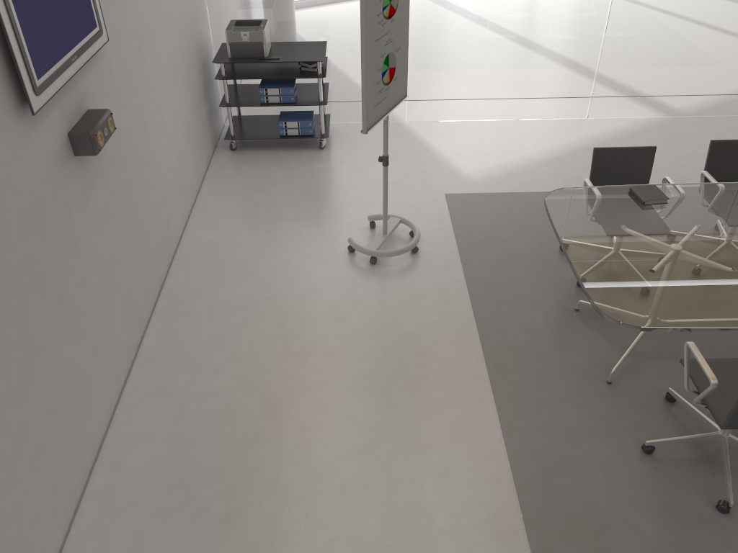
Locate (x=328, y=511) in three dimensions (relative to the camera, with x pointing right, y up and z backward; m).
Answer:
(-0.19, -1.11, -3.00)

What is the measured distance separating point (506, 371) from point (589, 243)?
0.87 metres

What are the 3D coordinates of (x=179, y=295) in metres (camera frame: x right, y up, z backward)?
(-1.29, -0.13, -4.33)

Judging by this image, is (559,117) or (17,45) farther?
(559,117)

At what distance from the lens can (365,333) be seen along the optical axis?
13.1 ft

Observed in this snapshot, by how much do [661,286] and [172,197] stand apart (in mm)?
3344

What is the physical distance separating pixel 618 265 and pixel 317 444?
1.82 meters

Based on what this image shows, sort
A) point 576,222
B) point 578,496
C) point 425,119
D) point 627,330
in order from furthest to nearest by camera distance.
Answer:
point 425,119
point 627,330
point 576,222
point 578,496

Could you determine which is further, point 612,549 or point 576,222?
point 576,222

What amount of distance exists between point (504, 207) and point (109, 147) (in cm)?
304

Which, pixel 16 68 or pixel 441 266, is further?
pixel 441 266

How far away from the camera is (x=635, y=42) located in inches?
243

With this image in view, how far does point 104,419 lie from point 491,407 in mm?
2079

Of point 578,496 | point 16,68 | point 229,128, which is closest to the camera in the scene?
point 16,68

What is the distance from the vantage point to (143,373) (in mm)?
3741

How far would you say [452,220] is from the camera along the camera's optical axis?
199 inches

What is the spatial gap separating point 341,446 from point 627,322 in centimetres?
153

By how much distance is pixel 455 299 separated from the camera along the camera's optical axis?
14.0 feet

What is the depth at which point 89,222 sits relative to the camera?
10.7 feet

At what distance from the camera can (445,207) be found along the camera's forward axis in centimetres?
523

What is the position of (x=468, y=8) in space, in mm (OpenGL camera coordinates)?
(929, 2498, -5946)

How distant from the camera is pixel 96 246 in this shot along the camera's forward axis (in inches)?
131

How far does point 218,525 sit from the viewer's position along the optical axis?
2.95 meters
